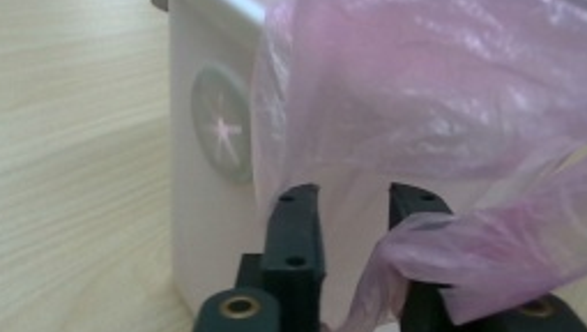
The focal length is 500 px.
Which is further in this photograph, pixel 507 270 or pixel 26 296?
pixel 26 296

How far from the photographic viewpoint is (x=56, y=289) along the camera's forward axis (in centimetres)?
22.6

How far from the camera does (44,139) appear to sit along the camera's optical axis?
0.998ft

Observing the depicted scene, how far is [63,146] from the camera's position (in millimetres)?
302

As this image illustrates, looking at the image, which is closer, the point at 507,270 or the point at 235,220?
the point at 507,270

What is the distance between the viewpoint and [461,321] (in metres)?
0.068

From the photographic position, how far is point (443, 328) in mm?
71

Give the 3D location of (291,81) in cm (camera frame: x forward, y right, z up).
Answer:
(12.4, 0.0, 2.0)

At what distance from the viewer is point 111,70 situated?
37.8 centimetres

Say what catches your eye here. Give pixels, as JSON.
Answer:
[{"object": "bag", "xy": [516, 88]}]

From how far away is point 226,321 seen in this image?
6.6 centimetres

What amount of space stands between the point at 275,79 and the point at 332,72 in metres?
0.014

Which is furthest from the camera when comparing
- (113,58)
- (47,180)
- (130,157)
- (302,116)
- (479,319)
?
(113,58)

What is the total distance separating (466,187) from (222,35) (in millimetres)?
78

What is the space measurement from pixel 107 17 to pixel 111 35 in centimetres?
3.5

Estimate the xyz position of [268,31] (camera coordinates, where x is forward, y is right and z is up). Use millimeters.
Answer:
(128, -6, 34)

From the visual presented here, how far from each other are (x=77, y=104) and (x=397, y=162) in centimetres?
28.1

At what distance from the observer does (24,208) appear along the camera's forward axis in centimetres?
25.9
